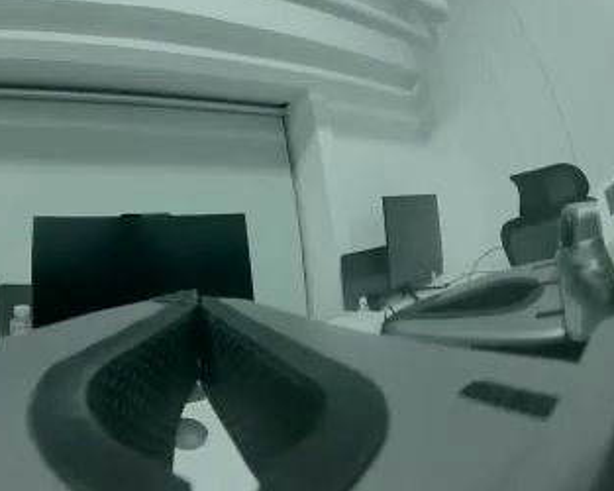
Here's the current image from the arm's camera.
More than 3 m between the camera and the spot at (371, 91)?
no
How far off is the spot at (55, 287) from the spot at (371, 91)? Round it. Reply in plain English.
Best guess: 1.9 m.
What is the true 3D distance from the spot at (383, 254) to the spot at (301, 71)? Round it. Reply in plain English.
approx 1.0 m
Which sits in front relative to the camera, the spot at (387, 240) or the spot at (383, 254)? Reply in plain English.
The nearer one is the spot at (387, 240).
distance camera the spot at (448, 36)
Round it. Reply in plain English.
It's 1.7 m away.
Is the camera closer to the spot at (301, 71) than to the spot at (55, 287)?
no
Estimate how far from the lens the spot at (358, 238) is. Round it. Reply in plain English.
The camera is 1.5 m from the spot at (358, 238).
